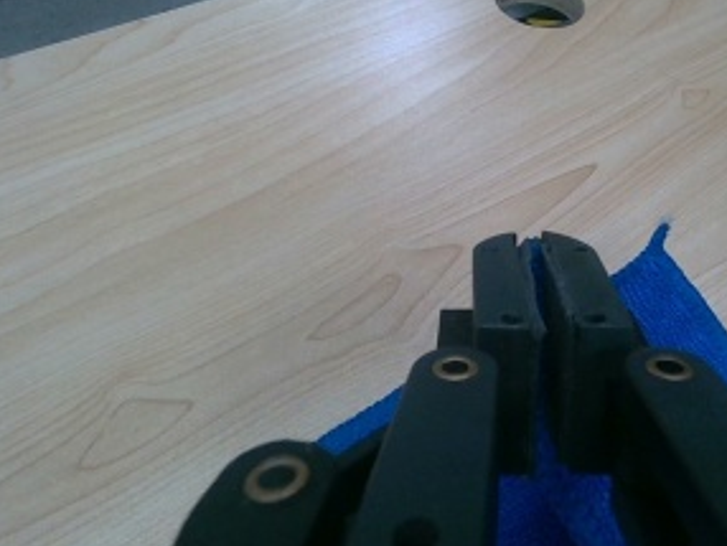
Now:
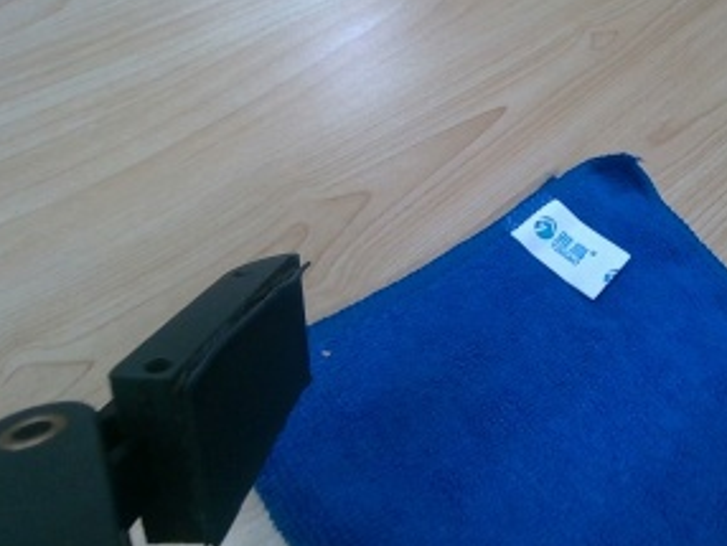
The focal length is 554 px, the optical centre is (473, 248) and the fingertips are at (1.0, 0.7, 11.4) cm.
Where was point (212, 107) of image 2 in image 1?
[310, 148]
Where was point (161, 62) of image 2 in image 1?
[264, 98]
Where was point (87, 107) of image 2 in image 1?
[195, 141]
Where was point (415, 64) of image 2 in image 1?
[507, 114]
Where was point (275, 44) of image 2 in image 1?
[372, 86]
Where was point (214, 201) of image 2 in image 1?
[310, 245]
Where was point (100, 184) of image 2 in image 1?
[204, 219]
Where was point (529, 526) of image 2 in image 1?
out of view
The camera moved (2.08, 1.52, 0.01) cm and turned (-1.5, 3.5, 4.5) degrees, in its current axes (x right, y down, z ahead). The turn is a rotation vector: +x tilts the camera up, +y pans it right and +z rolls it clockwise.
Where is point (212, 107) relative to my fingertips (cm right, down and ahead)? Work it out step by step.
In image 1: (310, 148)
Lens distortion: small
Corrected for the turn = (310, 148) rotated by (1.5, -3.5, -4.5) degrees = (263, 146)
Disparity in x = 263 - 212 = 51 px
Pixels from centre = 263 - 473 = -210 px
Depth = (focal length × move right - pixels from centre × move ahead) / disparity = (554 × 2.08 - (-210) × 0.01) / 51 = (1152.32 - (-2.1)) / 51 = 1154.42 / 51 = 22.6 cm
Right of the camera = (x - centre x) × depth / focal length = (212 - 473) × 22.6 / 554 = -10.6 cm
Down from the camera = (y - centre y) × depth / focal length = (107 - 248) × 22.6 / 554 = -5.8 cm
From the fingertips = (right, down, depth) - fingertips = (-10.6, -5.8, 22.6) - (1.0, 0.7, 11.4) = (-11.6, -6.5, 11.2) cm
If I closed now, would that point be between the fingertips? no
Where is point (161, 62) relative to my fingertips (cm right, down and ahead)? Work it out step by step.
In image 1: (264, 98)
Lens distortion: small
Corrected for the turn = (264, 98) rotated by (1.5, -3.5, -4.5) degrees = (210, 97)
Disparity in x = 210 - 161 = 49 px
Pixels from centre = 210 - 473 = -263 px
Depth = (focal length × move right - pixels from centre × move ahead) / disparity = (554 × 2.08 - (-263) × 0.01) / 49 = (1152.32 - (-2.63)) / 49 = 1154.95 / 49 = 23.6 cm
Right of the camera ≈ -13.5 cm
Down from the camera ≈ -8.0 cm
From the fingertips = (right, down, depth) - fingertips = (-13.5, -8.0, 23.6) - (1.0, 0.7, 11.4) = (-14.5, -8.7, 12.2) cm
If I closed now, would that point be between the fingertips? no
